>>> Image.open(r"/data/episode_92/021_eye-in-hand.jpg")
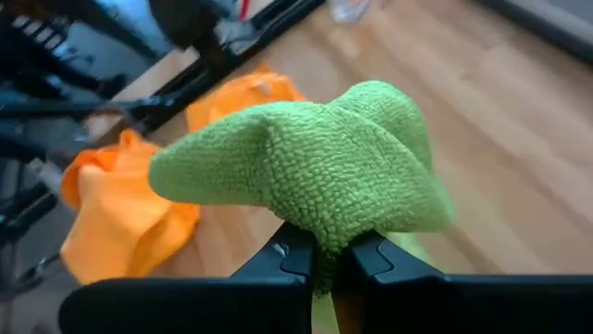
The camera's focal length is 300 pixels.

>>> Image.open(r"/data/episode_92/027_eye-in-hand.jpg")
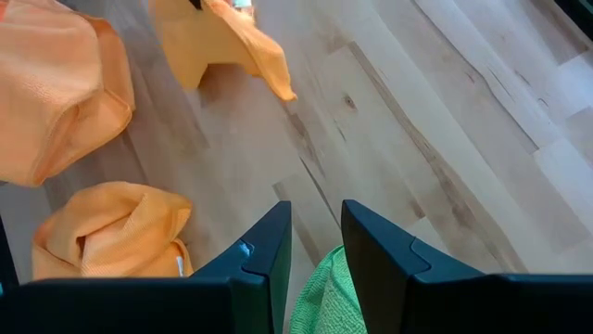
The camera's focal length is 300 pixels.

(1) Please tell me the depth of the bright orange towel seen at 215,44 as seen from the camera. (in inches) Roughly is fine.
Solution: 12 inches
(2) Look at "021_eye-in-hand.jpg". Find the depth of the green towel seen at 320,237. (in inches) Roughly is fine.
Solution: 3 inches
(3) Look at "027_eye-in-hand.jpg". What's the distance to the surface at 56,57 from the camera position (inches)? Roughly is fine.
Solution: 11 inches
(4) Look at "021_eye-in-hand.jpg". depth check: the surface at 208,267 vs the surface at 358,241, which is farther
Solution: The surface at 208,267
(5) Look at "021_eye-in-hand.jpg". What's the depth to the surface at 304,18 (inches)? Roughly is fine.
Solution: 23 inches
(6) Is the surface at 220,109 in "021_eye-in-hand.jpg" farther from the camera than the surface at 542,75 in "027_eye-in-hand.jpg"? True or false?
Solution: True
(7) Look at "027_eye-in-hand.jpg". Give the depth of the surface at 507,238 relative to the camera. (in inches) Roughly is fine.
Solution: 12 inches
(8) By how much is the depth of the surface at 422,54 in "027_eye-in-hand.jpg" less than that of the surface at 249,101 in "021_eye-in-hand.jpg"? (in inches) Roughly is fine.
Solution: 6 inches
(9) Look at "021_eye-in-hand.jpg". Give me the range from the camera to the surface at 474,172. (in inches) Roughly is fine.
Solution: 14 inches
